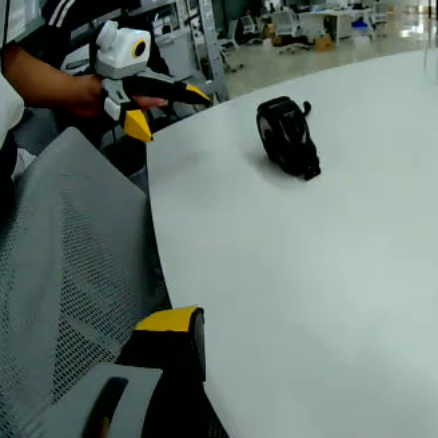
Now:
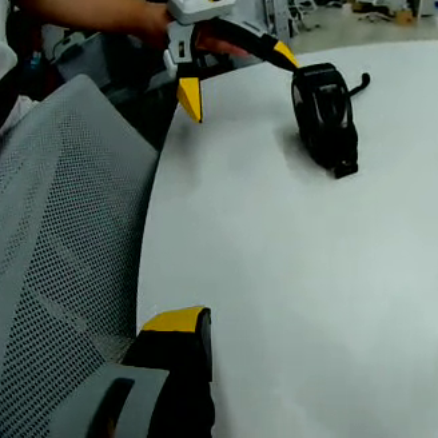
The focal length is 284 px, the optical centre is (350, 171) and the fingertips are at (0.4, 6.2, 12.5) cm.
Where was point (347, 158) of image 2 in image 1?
[311, 163]
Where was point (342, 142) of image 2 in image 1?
[305, 153]
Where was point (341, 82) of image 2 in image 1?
[297, 108]
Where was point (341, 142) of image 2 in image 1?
[304, 153]
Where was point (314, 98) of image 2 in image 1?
[280, 123]
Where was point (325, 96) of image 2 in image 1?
[289, 120]
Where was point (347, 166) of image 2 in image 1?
[312, 170]
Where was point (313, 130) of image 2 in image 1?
[281, 149]
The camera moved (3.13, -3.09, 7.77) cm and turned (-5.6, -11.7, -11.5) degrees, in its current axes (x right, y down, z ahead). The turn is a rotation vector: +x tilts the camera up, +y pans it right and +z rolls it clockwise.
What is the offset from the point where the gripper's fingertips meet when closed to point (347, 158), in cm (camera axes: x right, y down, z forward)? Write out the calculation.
Match in image 1: (311, 163)
Lens distortion: small
Corrected for the turn = (311, 163) rotated by (5.6, 11.7, 11.5) degrees = (374, 133)
Shift in x = 374 − 347 = 27 px
Pixels from centre = 374 − 350 = 24 px
Depth = (focal length × move right − pixels from centre × move ahead) ÷ shift = (284 × 3.13 − 24 × 7.77) ÷ 27 = (888.92 − 186.48) ÷ 27 = 702.44 ÷ 27 = 26.0 cm
Right of the camera = (x − centre x) × depth ÷ focal length = (347 − 350) × 26.0 ÷ 284 = -0.3 cm
Down from the camera = (y − centre y) × depth ÷ focal length = (158 − 171) × 26.0 ÷ 284 = -1.2 cm
Offset = (right, down, depth) − fingertips = (-0.3, -1.2, 26.0) − (0.4, 6.2, 12.5) = (-0.7, -7.4, 13.5) cm
If I closed now, would that point be between the fingertips? no
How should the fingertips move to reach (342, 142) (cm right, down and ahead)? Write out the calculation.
Match in image 1: (305, 153)
Lens distortion: small
Corrected for the turn = (305, 153) rotated by (5.6, 11.7, 11.5) degrees = (370, 122)
Shift in x = 370 − 342 = 28 px
Pixels from centre = 370 − 350 = 20 px
Depth = (focal length × move right − pixels from centre × move ahead) ÷ shift = (284 × 3.13 − 20 × 7.77) ÷ 28 = (888.92 − 155.4) ÷ 28 = 733.52 ÷ 28 = 26.2 cm
Right of the camera = (x − centre x) × depth ÷ focal length = (342 − 350) × 26.2 ÷ 284 = -0.7 cm
Down from the camera = (y − centre y) × depth ÷ focal length = (142 − 171) × 26.2 ÷ 284 = -2.7 cm
Offset = (right, down, depth) − fingertips = (-0.7, -2.7, 26.2) − (0.4, 6.2, 12.5) = (-1.1, -8.9, 13.7) cm
If I closed now, would that point be between the fingertips? no
